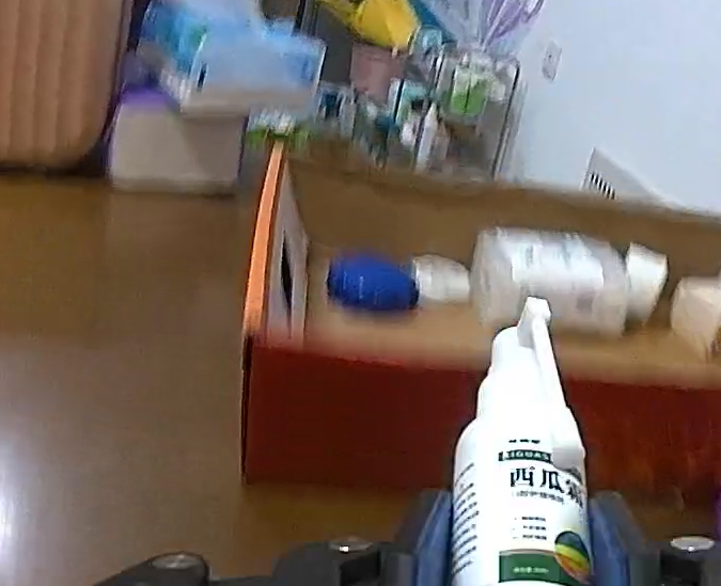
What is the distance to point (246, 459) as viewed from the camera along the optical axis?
0.294 metres

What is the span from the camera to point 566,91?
1862mm

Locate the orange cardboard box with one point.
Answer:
[593, 424]

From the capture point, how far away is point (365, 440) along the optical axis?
11.50 inches

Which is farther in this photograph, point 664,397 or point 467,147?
point 467,147

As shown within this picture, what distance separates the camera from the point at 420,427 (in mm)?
290

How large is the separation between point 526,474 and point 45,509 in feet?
0.655

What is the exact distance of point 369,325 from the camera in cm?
43.6

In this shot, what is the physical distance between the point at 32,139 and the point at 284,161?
0.212 m

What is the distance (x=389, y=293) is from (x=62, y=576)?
247mm

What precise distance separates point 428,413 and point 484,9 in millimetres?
2466

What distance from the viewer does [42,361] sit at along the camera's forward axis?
0.356 m

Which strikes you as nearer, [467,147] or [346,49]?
[467,147]

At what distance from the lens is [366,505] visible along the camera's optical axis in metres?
0.303

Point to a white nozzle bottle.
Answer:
[521,542]

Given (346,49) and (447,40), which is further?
(346,49)

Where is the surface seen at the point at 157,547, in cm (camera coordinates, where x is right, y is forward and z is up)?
(-7.4, 26.6, -8.7)

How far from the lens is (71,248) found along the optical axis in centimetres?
46.6

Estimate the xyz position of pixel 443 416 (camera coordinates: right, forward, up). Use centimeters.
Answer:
(3.0, 28.9, -4.5)
